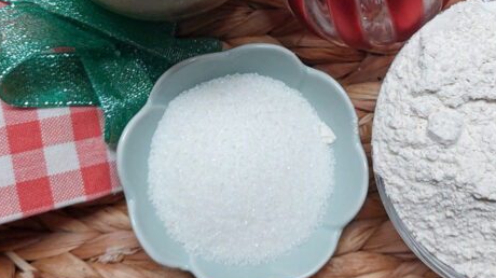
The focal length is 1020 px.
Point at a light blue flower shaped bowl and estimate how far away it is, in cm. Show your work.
Position in the image: (343, 166)
Edge pixels: (135, 231), (354, 107)
Size in the image = sqrt((354 - 135)**2 + (231 - 107)**2) = 252 px
True size ~ 9.3 cm
Distance = focal length * true size / size in the image = 1020 * 9.3 / 252 = 37.6 cm
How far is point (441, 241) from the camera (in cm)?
34.9
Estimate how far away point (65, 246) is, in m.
0.392
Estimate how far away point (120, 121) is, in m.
0.374
